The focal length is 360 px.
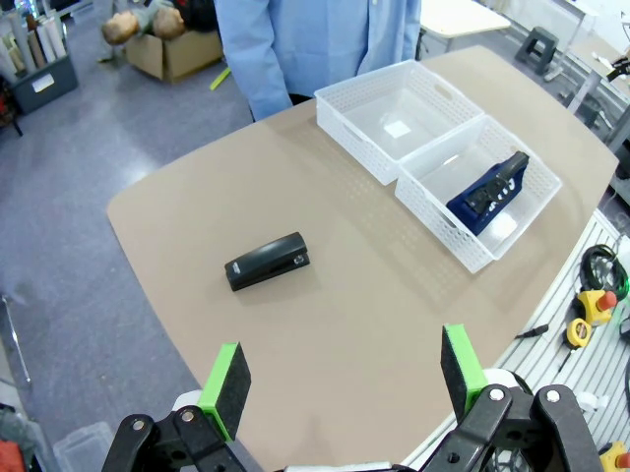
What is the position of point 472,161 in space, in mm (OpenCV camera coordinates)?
(321, -164, 675)

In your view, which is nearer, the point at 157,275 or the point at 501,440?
the point at 501,440

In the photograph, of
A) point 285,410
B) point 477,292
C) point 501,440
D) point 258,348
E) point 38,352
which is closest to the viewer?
point 501,440

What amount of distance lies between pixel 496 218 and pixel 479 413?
0.606 m

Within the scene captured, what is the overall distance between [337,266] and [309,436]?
0.804 feet

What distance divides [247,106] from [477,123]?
1.696 metres

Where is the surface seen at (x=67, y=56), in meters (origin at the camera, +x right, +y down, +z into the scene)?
(-1.766, -1.311, 1.840)

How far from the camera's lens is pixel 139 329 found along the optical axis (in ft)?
4.324

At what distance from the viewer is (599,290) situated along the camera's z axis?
647 millimetres

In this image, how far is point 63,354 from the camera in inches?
47.56

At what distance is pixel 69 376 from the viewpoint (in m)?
1.165

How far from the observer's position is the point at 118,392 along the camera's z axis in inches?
46.11

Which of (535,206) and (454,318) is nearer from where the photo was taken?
(454,318)

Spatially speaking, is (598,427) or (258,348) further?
(598,427)

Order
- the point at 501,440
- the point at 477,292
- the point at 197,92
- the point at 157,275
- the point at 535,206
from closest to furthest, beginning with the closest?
the point at 501,440
the point at 157,275
the point at 477,292
the point at 535,206
the point at 197,92

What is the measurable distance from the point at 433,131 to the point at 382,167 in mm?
214

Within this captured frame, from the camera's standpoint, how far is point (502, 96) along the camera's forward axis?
2.737ft

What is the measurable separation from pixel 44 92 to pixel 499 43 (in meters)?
4.035

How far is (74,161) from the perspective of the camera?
174.4 cm

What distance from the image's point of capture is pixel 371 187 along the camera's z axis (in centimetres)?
61.3

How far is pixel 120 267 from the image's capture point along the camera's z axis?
57.17 inches

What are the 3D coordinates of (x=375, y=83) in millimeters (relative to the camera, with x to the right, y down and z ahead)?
(123, -332, 693)

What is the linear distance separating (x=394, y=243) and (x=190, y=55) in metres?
2.141
